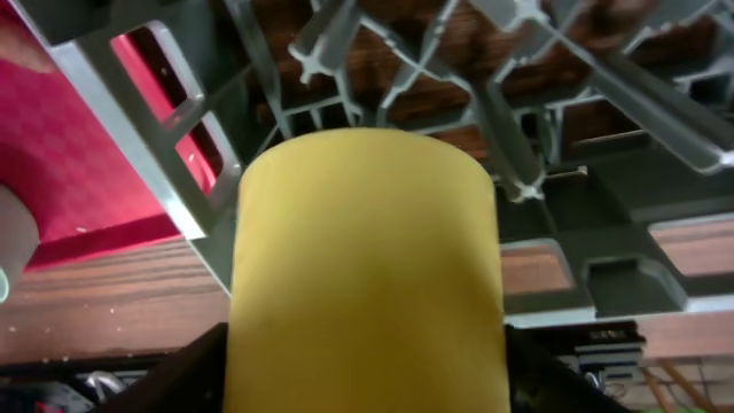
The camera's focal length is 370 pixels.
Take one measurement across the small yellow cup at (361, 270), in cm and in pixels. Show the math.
Real size ≈ 6.0 cm
Endpoints: (233, 270), (500, 270)
Size in pixels = 500 − 233 = 267 px
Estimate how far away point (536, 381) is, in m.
0.070
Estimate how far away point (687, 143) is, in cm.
9.8
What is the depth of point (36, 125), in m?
0.217
